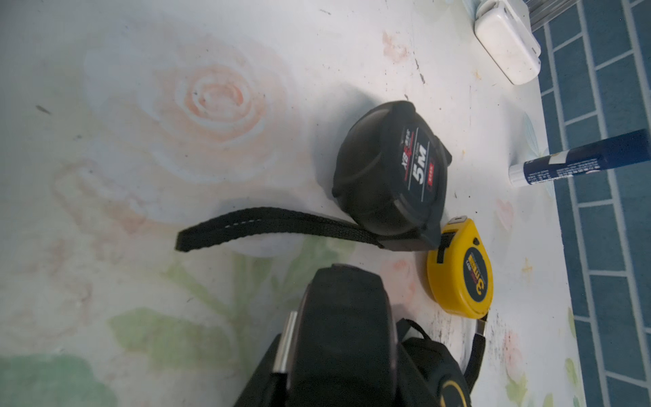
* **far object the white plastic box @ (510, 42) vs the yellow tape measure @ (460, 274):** the white plastic box
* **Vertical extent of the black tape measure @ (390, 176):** 4.4 centimeters
